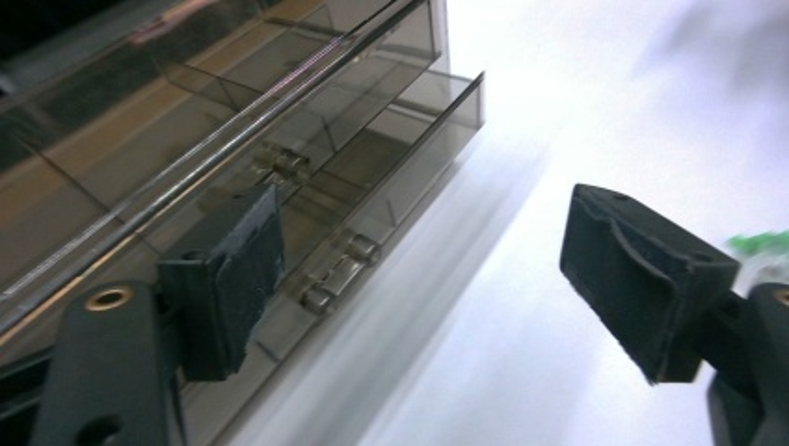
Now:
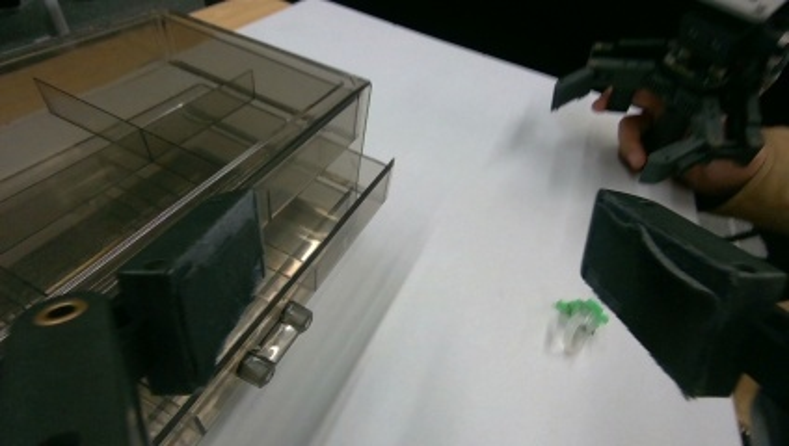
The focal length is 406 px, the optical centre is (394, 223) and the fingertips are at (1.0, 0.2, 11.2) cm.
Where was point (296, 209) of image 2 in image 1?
[369, 141]
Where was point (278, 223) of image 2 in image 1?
[348, 156]
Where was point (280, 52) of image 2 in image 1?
out of view
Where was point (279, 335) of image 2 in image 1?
[343, 268]
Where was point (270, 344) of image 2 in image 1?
[334, 277]
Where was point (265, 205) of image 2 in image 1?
[324, 135]
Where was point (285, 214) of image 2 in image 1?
[355, 147]
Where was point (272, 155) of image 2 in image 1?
[313, 79]
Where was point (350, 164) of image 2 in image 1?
[439, 89]
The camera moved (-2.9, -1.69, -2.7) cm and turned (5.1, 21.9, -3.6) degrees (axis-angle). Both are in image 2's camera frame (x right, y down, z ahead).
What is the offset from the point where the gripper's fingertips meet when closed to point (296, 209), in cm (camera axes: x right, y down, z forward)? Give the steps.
Match in image 1: (369, 141)
Lens distortion: small
Without the rotation = (369, 141) rotated by (-5.1, -21.9, 3.6) degrees = (208, 165)
Disparity in x = 208 - 296 = -88 px
Pixels from centre = 208 - 394 = -186 px
Depth = (focal length · move right - pixels from centre · move ahead) / disparity = (406 · (-2.9) - (-186) · (-2.7)) / (-88) = (-1177.4 - 502.2) / (-88) = -1679.6 / (-88) = 19.1 cm
Right of the camera = (x - centre x) · depth / focal length = (296 - 394) · 19.1 / 406 = -4.6 cm
Down from the camera = (y - centre y) · depth / focal length = (209 - 223) · 19.1 / 406 = -0.7 cm
Offset = (right, down, depth) - fingertips = (-4.6, -0.7, 19.1) - (1.0, 0.2, 11.2) = (-5.6, -0.9, 7.9) cm
Between the fingers? no
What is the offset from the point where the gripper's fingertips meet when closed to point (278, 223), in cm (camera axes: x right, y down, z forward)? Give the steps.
Match in image 1: (348, 156)
Lens distortion: small
Without the rotation = (348, 156) rotated by (-5.1, -21.9, 3.6) degrees = (180, 179)
Disparity in x = 180 - 278 = -98 px
Pixels from centre = 180 - 394 = -214 px
Depth = (focal length · move right - pixels from centre · move ahead) / disparity = (406 · (-2.9) - (-214) · (-2.7)) / (-98) = (-1177.4 - 577.8) / (-98) = -1755.2 / (-98) = 17.9 cm
Right of the camera = (x - centre x) · depth / focal length = (278 - 394) · 17.9 / 406 = -5.1 cm
Down from the camera = (y - centre y) · depth / focal length = (223 - 223) · 17.9 / 406 = 0.0 cm
Offset = (right, down, depth) - fingertips = (-5.1, 0.0, 17.9) - (1.0, 0.2, 11.2) = (-6.1, -0.2, 6.7) cm
Between the fingers? no
